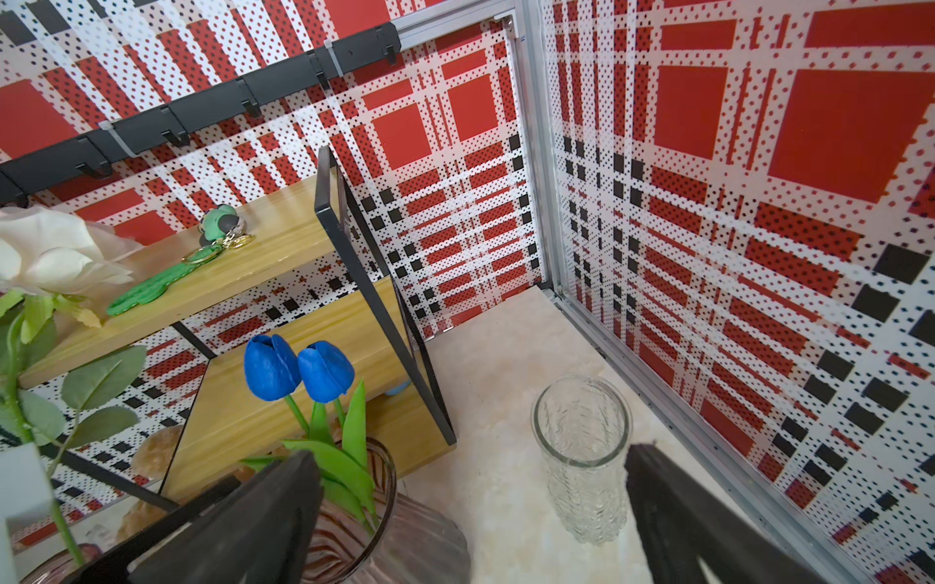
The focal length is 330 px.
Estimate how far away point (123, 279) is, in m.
0.260
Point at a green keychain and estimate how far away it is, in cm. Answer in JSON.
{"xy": [222, 228], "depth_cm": 31.2}
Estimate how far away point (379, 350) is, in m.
0.409
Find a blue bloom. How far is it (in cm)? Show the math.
Position in the image: (326, 368)
Opposite edges: (311, 344), (339, 395)
Size in pixels = √((339 - 311)² + (395 - 344)²) = 58 px
Real size ≈ 4.0 cm
Depth = focal length × real size / size in pixels = 330 × 4.0 / 58 = 22.8 cm
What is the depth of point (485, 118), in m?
0.512
